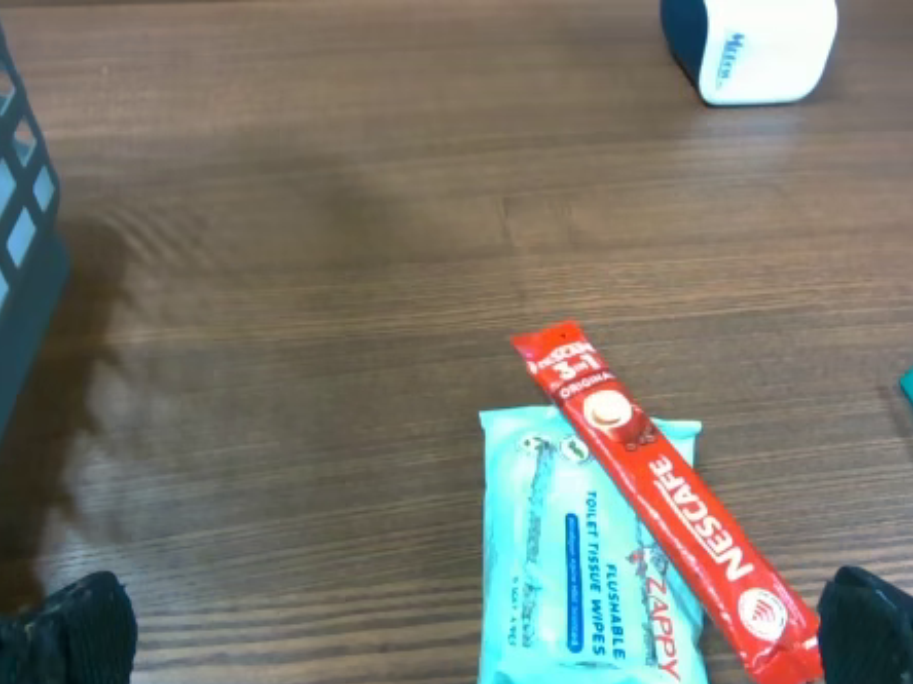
Are your fingers closer to the mint wipes packet at [593, 666] or the red stick packet at [757, 609]?
A. the red stick packet
B. the mint wipes packet
B
